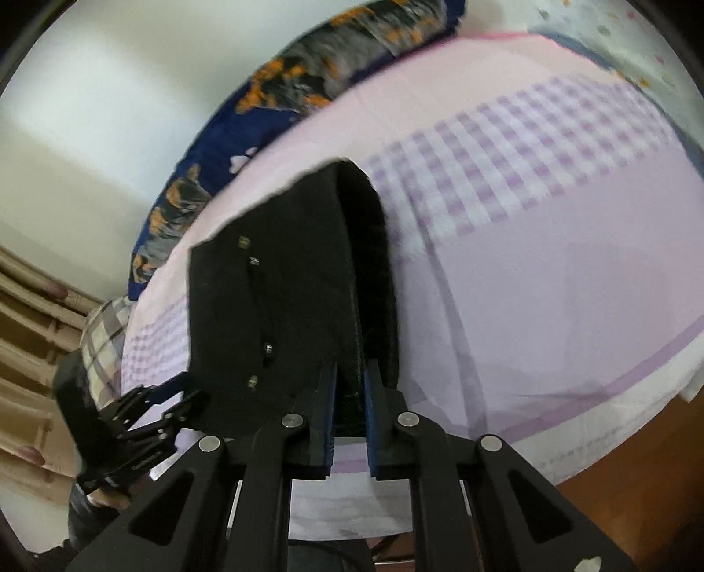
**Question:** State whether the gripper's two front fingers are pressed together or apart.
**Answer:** The two front fingers are apart, with a narrow gap between them.

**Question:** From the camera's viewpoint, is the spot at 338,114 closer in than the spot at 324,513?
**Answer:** No

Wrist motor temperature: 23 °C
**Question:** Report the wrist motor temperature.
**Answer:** 23 °C

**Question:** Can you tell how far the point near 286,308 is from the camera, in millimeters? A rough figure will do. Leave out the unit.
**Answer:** 155

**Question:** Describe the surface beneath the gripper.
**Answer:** It is a bed-like surface covered with a pale purple, pink and white cloth that has checked bands.

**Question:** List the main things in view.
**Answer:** Black cloth item, patterned bedding, dark blue floral fabric, checked fabric, wooden slats, black grippers

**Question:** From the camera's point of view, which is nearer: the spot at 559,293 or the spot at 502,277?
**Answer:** spot at 559,293

